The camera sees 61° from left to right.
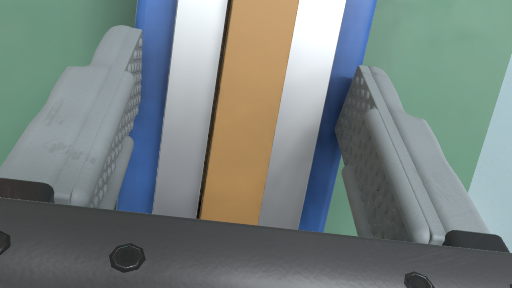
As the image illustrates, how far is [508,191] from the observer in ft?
3.901

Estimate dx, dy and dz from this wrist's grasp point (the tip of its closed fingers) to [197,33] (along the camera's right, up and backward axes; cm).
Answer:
(-1.6, 1.6, 0.6)

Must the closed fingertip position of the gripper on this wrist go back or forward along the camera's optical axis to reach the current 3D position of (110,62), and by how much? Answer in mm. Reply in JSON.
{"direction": "back", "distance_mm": 34}

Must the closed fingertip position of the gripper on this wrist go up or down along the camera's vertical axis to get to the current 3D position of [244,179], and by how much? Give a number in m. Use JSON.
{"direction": "down", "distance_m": 0.034}

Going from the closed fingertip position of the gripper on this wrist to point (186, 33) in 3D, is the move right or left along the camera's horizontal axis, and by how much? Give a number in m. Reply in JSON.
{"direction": "left", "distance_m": 0.020}

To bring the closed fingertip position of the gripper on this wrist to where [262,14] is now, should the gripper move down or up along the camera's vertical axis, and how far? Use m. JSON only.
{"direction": "up", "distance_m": 0.020}

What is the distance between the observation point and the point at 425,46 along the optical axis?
8.75 inches

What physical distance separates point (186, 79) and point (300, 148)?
1.89 inches

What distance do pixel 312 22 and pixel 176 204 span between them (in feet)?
0.267

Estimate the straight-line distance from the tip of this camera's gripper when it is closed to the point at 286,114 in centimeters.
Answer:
1.8

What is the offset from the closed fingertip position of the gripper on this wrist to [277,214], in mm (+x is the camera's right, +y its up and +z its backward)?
(11, -48, -15)

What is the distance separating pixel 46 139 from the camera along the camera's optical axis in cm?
8.9

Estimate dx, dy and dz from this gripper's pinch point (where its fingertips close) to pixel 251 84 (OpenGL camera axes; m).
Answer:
(0.002, -0.002, 0.007)

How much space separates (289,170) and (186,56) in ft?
0.182

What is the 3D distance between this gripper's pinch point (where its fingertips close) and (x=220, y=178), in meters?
0.034

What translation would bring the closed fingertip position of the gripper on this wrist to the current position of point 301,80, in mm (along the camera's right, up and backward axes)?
(19, 1, -2)

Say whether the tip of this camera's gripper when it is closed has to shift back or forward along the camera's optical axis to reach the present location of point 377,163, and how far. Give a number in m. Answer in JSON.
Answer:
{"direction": "back", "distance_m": 0.030}

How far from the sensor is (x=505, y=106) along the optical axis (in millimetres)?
1121

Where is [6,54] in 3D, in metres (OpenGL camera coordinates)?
(-0.116, 0.042, -0.204)

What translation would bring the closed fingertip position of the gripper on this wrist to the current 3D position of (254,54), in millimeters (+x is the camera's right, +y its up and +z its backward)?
(3, 8, 10)
